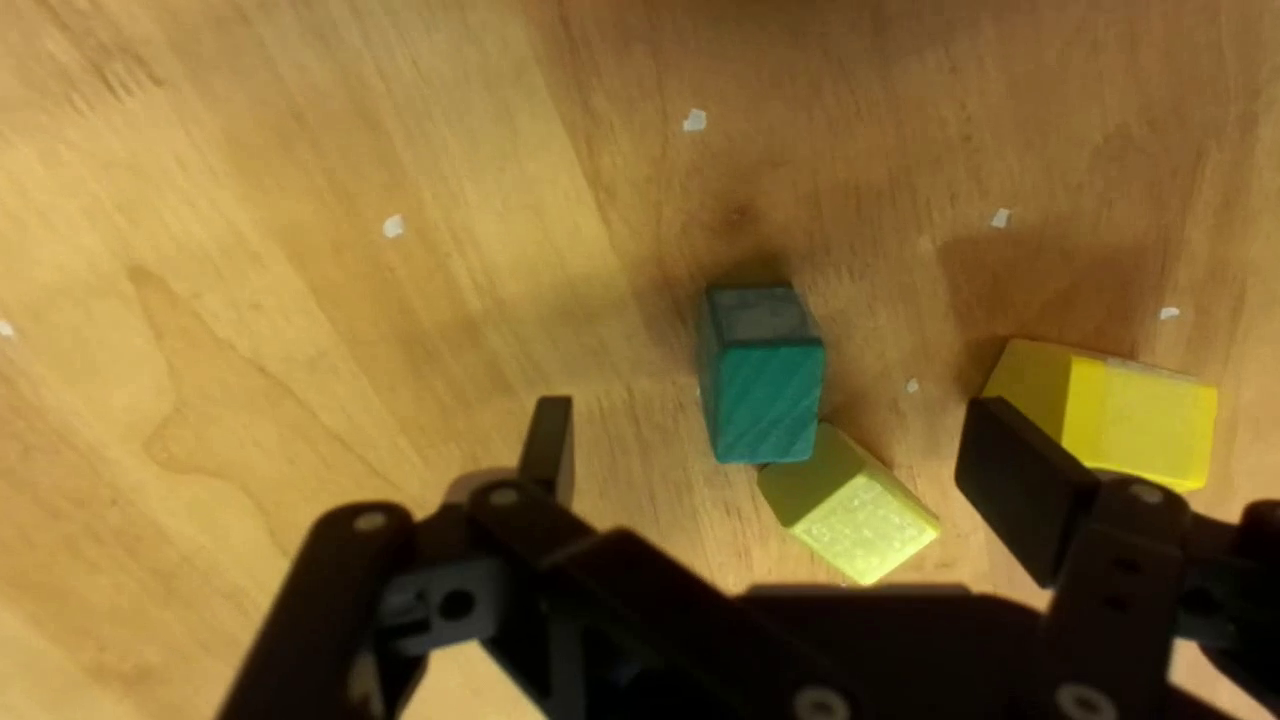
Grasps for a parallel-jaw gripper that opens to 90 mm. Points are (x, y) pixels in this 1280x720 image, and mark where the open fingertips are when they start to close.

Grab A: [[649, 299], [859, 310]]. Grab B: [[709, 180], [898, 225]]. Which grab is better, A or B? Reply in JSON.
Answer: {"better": "A", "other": "misses"}

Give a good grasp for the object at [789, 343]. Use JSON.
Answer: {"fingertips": [[662, 352], [836, 349]]}

